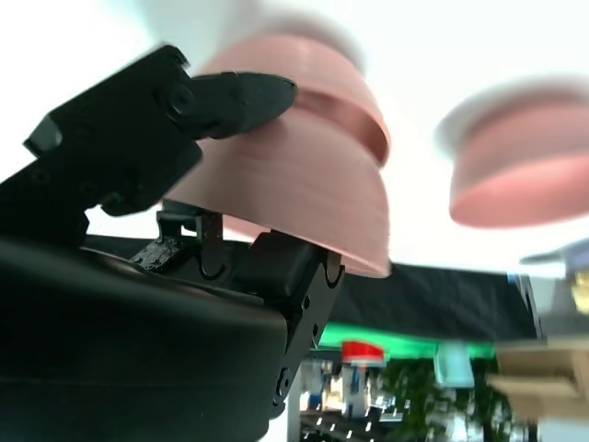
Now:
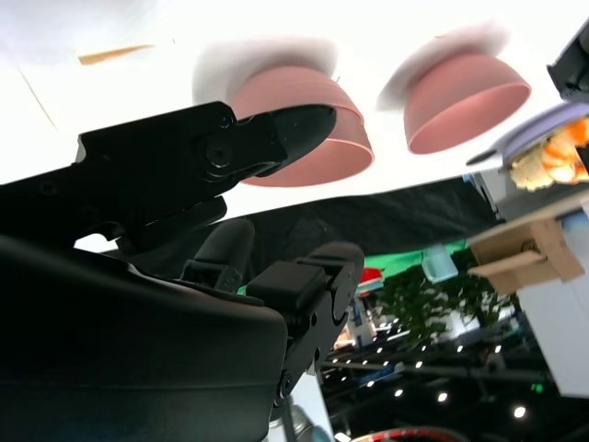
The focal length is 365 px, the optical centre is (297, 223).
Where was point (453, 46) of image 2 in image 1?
[544, 91]
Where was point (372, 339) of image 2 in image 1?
[364, 413]
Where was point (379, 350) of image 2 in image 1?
[368, 427]
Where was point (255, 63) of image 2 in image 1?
[259, 27]
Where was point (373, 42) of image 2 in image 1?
[432, 48]
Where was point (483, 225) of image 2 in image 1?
[517, 336]
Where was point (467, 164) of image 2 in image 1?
[520, 261]
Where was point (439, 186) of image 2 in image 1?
[477, 277]
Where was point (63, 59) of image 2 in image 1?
out of view
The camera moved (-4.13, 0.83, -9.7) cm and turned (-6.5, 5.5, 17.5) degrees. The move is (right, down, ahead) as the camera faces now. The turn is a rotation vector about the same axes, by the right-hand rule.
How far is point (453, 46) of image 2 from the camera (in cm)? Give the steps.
Same point in image 1: (544, 91)
Lens distortion: small
Without the rotation = (544, 91) rotated by (6.5, -5.5, -17.5) degrees = (453, -14)
Parallax in y = -14 - 46 = -60 px
Pixels from centre = -14 - 223 = -237 px
Depth = (focal length · move down - pixels from centre · move ahead) / parallax = (365 · 0.83 - (-237) · (-9.7)) / (-60) = (302.95 - 2298.9) / (-60) = -1995.95 / (-60) = 33.3 cm
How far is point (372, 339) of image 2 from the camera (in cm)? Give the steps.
Same point in image 1: (364, 413)
Lens distortion: small
Without the rotation = (364, 413) rotated by (6.5, -5.5, -17.5) degrees = (371, 339)
Parallax in x = 371 - 372 = -1 px, too small to triangulate
Estimated depth ≈ 533.8 cm
